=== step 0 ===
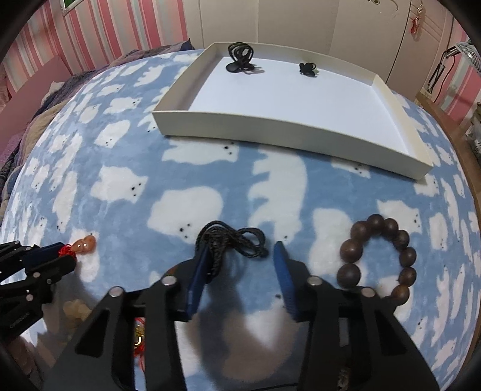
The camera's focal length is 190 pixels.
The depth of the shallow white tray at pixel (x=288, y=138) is 0.162m.
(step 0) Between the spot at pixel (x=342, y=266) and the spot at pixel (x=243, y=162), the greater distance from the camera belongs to the spot at pixel (x=243, y=162).
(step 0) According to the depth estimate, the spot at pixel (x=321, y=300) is 0.063m from the camera.
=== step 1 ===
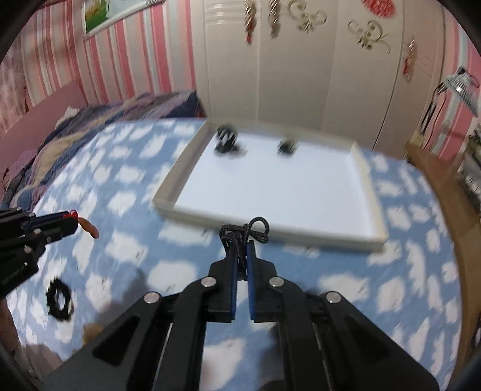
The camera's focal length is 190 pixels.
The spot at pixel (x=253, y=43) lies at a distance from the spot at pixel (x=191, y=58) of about 0.915m.
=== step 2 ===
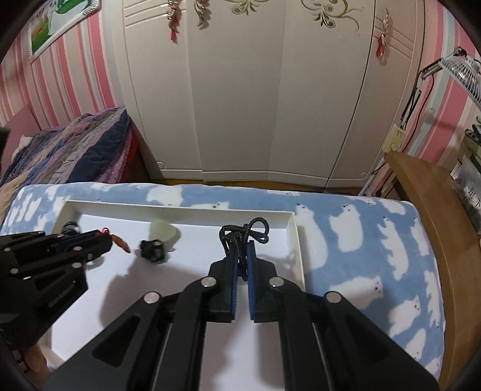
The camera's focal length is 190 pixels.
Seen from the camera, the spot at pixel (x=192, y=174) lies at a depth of 1.154m.
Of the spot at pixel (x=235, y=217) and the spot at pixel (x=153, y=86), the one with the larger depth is the spot at pixel (x=153, y=86).
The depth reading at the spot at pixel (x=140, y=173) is 1.045m.
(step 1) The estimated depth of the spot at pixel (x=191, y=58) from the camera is 1.325m.
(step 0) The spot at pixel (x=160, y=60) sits 0.299m from the camera.
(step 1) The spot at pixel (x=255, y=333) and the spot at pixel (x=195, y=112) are 1.140m apart.
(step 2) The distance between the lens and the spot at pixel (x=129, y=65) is 0.602m.
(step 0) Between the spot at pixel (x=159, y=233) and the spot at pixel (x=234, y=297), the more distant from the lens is the spot at pixel (x=159, y=233).
